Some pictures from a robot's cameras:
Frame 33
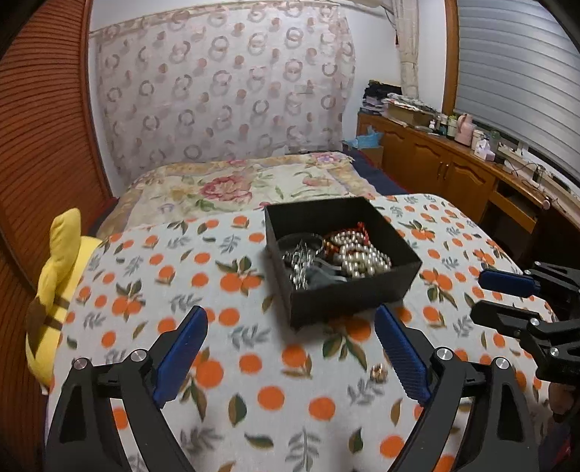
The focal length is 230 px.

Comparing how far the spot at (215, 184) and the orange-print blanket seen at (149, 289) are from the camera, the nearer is the orange-print blanket seen at (149, 289).
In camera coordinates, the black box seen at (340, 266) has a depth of 9 in.
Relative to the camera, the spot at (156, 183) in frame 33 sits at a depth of 41 in.
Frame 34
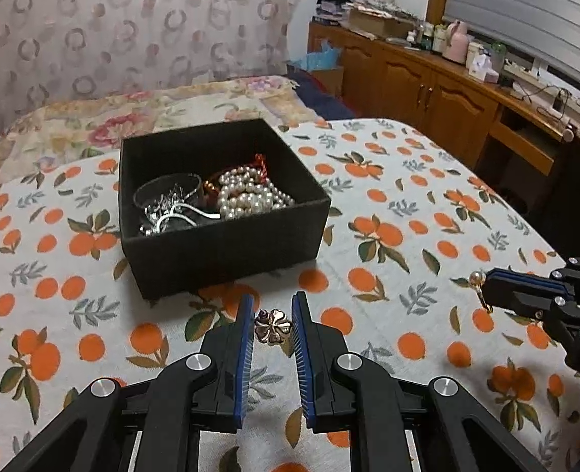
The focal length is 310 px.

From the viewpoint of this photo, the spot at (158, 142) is 9 in away.
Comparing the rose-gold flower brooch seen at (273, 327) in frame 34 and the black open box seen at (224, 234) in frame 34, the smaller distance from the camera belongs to the rose-gold flower brooch.
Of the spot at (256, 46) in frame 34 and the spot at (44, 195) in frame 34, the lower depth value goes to the spot at (44, 195) in frame 34.
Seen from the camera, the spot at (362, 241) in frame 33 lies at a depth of 11 in.
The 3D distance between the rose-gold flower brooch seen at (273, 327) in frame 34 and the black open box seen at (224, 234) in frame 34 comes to 3 in.
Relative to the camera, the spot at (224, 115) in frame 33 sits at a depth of 69 in.
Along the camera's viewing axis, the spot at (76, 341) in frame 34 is 6 in out.
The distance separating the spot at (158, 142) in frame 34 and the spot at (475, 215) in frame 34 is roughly 13 in.
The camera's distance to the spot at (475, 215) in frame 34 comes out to 12 in.
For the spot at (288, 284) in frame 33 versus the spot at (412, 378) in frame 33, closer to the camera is the spot at (412, 378) in frame 33.
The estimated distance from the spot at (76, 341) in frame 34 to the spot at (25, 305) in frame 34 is 2 in.
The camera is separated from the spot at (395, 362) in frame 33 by 3 in.
